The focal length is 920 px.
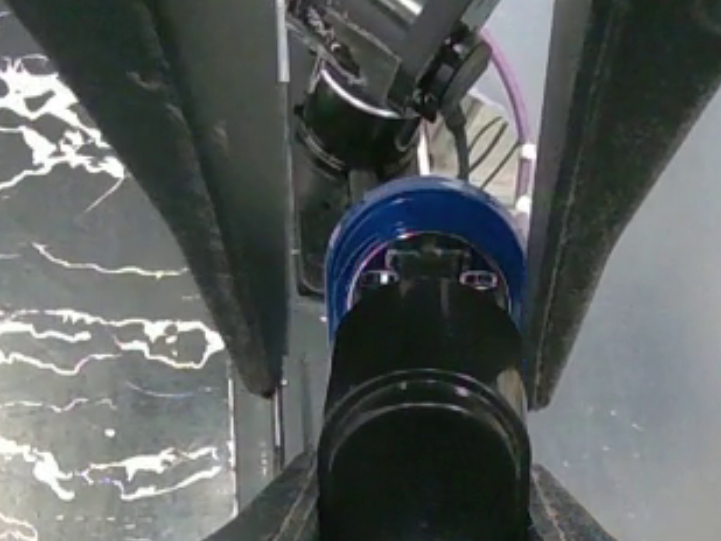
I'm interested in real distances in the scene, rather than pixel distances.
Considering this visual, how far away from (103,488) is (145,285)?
10.0 centimetres

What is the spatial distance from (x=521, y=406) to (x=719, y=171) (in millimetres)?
513

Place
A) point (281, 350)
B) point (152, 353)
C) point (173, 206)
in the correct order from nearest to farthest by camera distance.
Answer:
point (173, 206) → point (281, 350) → point (152, 353)

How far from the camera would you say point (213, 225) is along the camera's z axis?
12.1 centimetres

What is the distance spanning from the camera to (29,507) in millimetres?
385

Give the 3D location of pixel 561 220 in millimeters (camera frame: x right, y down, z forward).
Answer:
(25, -6, 114)

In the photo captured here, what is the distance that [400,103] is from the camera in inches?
15.83

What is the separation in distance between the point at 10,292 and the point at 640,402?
321 millimetres

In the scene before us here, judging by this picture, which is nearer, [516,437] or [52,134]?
[516,437]

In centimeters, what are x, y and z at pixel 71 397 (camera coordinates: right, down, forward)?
(-12.7, 5.7, 41.1)

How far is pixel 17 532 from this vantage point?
0.38 meters

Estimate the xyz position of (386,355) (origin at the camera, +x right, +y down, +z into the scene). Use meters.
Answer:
(0.003, 0.011, 0.117)

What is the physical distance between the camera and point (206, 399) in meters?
0.43

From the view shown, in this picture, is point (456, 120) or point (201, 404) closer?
point (201, 404)

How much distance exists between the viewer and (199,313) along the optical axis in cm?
44.6

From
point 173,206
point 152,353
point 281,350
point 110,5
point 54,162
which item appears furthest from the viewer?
point 54,162

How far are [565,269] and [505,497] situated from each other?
3.1 cm

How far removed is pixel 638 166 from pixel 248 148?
53mm

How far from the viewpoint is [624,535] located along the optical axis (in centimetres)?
44.4

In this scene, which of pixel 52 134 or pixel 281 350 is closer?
pixel 281 350

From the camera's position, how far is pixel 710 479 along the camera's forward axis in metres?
0.47

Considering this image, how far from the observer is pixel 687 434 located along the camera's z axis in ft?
1.58

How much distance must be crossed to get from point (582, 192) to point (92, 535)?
33.1 cm
